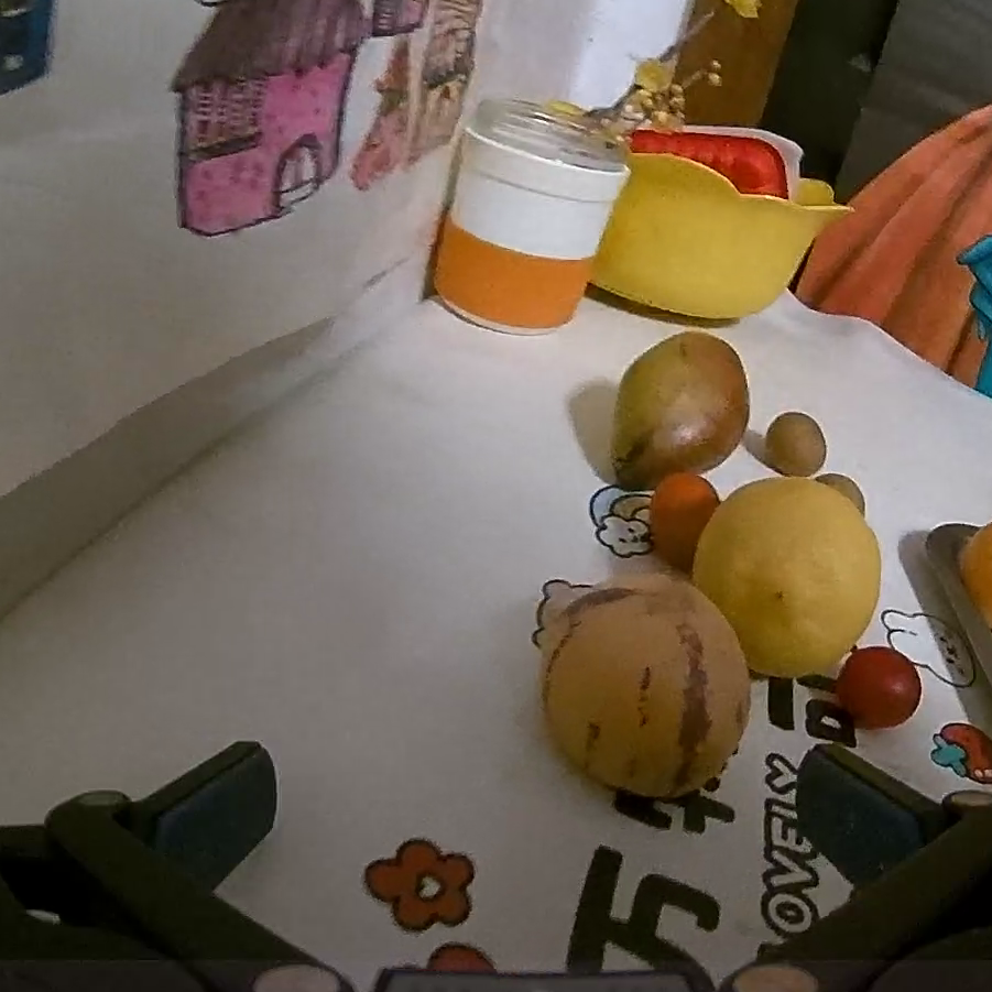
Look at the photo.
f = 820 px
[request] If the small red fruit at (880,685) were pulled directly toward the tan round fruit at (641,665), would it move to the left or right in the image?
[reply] left
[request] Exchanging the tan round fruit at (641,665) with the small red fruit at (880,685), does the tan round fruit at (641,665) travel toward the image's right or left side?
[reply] right
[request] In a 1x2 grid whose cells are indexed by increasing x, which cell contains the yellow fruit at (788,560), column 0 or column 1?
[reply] column 1
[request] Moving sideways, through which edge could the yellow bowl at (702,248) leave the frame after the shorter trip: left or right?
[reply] right
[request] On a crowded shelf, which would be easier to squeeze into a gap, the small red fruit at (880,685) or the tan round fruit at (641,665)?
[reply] the small red fruit
